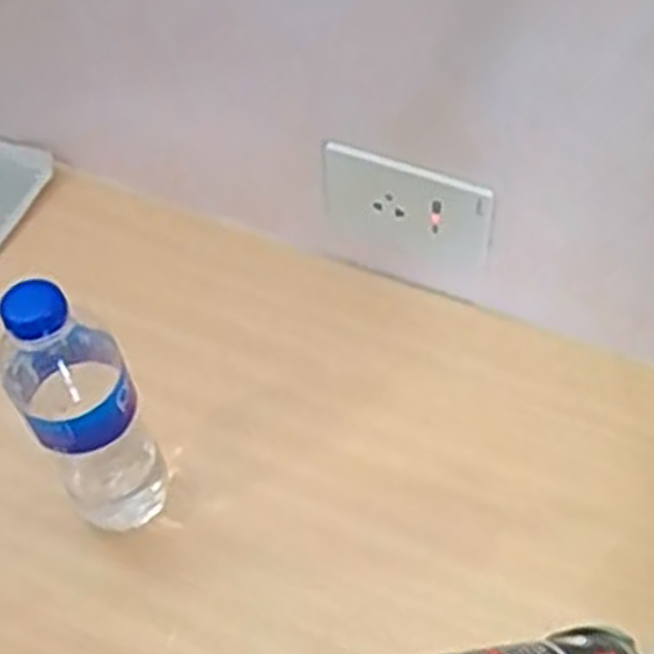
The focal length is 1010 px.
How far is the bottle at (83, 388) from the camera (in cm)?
57.9
